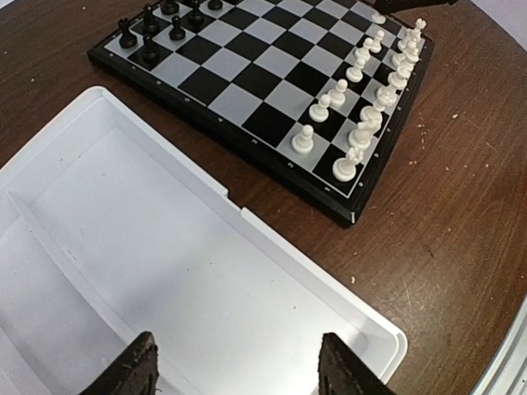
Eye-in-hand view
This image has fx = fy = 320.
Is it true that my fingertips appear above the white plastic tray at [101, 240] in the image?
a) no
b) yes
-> a) no
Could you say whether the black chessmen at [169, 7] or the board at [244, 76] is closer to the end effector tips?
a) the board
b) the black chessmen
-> a) the board
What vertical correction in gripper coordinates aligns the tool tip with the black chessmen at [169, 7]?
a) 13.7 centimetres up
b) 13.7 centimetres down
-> a) 13.7 centimetres up
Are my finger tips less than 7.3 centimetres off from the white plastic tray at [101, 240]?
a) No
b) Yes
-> a) No
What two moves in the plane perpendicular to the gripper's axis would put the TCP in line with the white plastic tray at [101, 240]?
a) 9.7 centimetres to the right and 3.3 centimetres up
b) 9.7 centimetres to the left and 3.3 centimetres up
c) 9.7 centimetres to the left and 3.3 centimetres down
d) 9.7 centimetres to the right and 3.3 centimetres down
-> c) 9.7 centimetres to the left and 3.3 centimetres down
